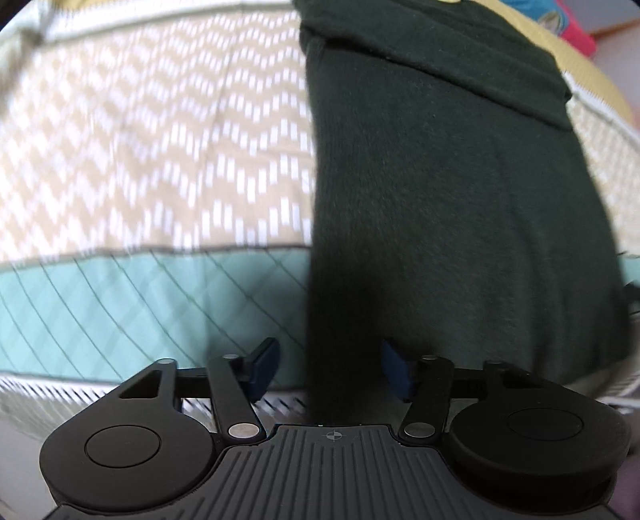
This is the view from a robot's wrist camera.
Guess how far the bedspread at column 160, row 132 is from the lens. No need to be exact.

17 cm.

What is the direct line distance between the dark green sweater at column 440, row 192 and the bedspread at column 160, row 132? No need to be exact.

20 cm.

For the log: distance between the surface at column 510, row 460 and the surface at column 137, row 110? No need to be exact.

28 cm.

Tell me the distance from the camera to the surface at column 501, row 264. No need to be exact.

19 cm.

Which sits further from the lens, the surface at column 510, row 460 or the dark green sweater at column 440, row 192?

The dark green sweater at column 440, row 192.

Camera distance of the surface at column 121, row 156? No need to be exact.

16 cm.

